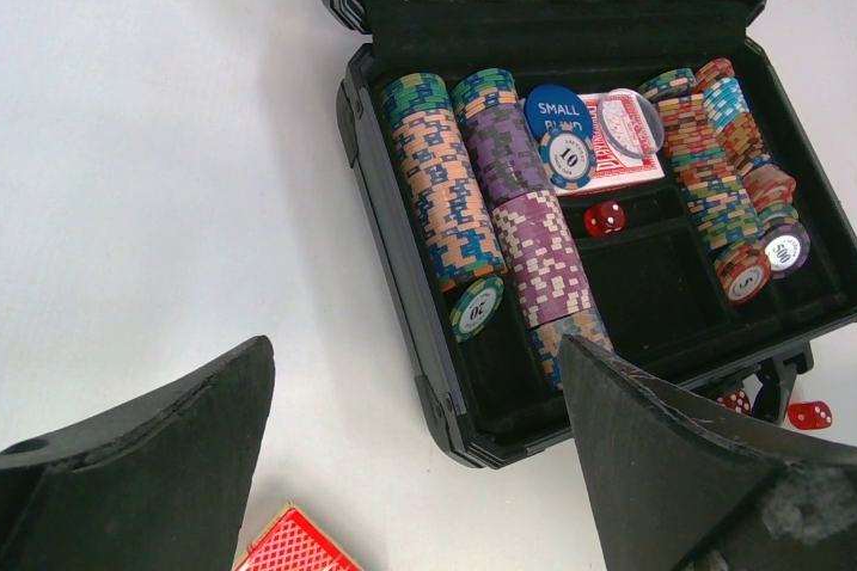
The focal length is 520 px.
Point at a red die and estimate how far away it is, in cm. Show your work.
Pixel: (604, 218)
Edges: (586, 224), (622, 212)
Apparent size = √((622 − 586)² + (224 − 212)²) = 38 px
Real size ≈ 2.3 cm
Distance from the camera = focal length × real size ÷ apparent size = 520 × 2.3 ÷ 38 = 31.5 cm
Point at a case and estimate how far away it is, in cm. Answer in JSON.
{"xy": [593, 44], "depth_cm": 31.5}
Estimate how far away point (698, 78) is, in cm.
36.6
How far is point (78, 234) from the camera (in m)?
0.236
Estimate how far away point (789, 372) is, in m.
0.309
